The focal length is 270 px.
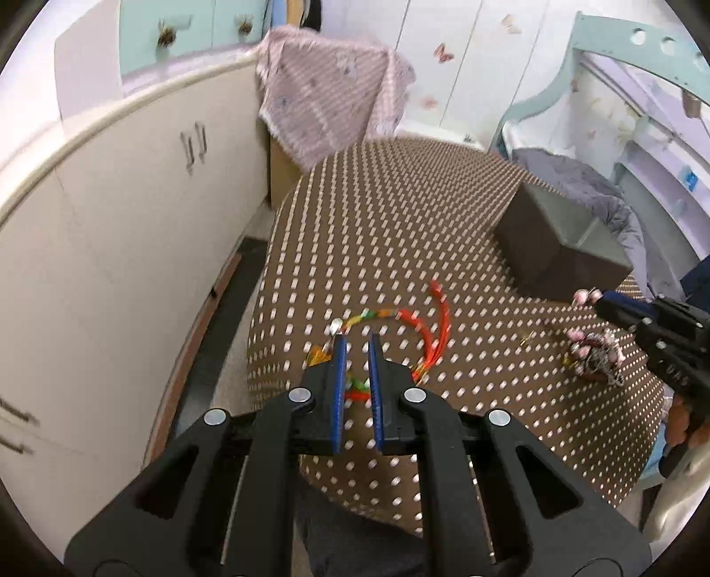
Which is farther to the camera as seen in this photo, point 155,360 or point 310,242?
point 155,360

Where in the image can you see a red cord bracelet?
(417, 323)

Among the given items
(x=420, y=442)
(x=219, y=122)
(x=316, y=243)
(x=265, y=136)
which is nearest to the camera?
(x=420, y=442)

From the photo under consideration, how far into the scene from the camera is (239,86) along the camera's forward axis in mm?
660

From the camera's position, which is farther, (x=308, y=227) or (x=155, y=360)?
(x=155, y=360)

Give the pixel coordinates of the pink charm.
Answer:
[583, 294]

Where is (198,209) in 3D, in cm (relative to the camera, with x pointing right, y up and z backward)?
(-45.1, 18.8, -68.0)

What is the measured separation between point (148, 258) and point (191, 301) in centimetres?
26.7

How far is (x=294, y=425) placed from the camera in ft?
0.217

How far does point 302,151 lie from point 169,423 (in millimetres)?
1098

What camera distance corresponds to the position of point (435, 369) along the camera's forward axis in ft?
0.522

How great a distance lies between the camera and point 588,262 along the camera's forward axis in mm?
172

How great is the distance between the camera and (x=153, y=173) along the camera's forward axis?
1.466 feet

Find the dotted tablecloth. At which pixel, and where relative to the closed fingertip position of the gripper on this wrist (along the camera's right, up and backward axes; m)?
(399, 213), offset (0.042, 0.094, -0.127)

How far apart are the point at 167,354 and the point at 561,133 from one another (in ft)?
7.830

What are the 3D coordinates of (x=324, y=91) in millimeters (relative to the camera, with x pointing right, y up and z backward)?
(-115, 660, -828)

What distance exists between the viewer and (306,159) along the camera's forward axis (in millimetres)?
1025

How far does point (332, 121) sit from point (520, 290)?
936 millimetres

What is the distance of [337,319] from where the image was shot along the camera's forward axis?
17.2cm

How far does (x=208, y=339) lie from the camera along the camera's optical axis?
0.848m
